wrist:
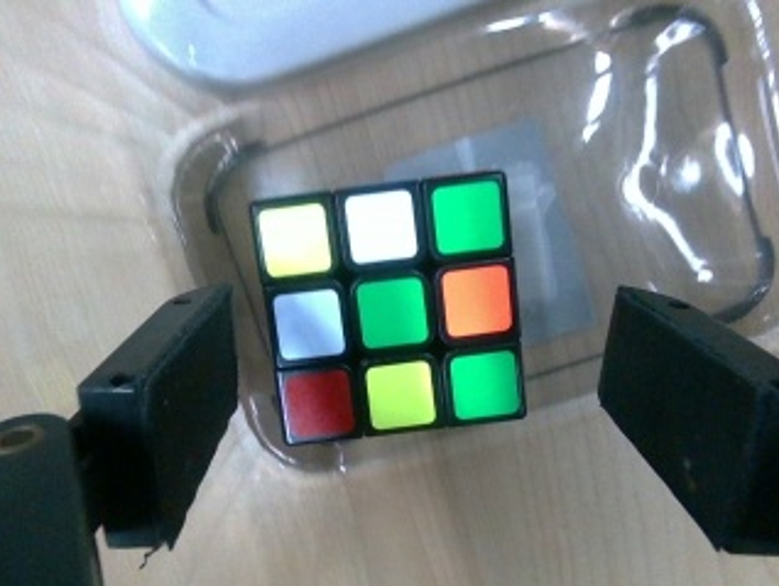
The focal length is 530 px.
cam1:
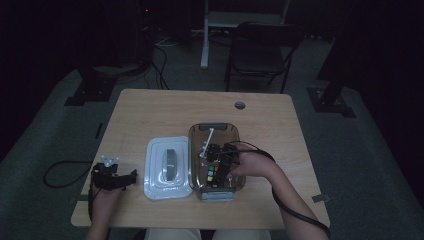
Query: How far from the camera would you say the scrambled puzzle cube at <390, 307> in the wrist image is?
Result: About 11.5 cm from the camera.
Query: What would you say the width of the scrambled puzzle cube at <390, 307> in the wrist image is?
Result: The scrambled puzzle cube at <390, 307> in the wrist image: about 5.2 cm.
